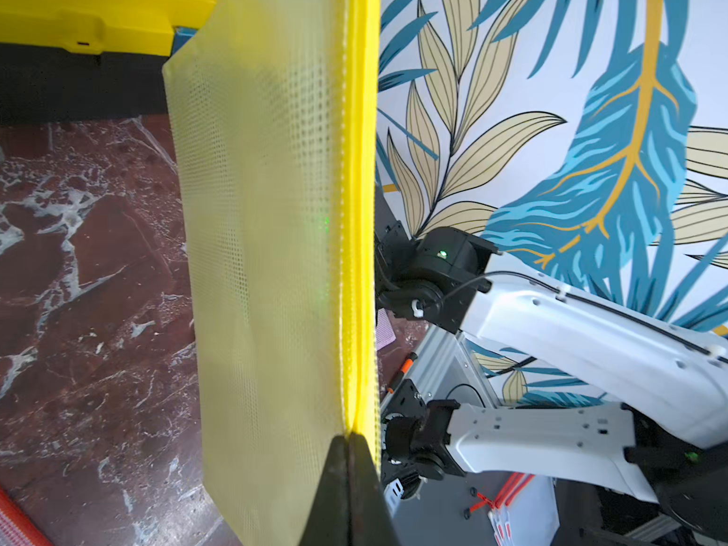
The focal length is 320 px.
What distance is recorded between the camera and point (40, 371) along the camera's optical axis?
273 mm

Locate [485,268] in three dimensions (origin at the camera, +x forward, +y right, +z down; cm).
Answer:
(28.2, 10.5, -0.4)

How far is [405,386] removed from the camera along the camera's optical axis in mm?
588

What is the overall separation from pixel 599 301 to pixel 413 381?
405mm

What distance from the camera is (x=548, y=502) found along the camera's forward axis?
80.8cm

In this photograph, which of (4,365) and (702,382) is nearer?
(702,382)

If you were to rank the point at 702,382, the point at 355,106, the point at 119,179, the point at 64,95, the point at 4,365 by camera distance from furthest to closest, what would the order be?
1. the point at 119,179
2. the point at 64,95
3. the point at 4,365
4. the point at 702,382
5. the point at 355,106

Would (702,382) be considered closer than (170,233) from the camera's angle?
Yes

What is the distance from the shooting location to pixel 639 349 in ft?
0.777

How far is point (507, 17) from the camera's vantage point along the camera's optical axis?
45.6cm

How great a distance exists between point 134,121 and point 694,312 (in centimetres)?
82.5

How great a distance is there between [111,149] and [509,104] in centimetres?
55.5

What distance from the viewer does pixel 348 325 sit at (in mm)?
86

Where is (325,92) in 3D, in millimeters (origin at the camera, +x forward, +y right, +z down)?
(79, -10, -43)

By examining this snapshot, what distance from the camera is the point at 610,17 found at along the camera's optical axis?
1.326 ft

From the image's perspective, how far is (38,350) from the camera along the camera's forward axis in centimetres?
27.5

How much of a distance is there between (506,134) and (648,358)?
39.5 centimetres
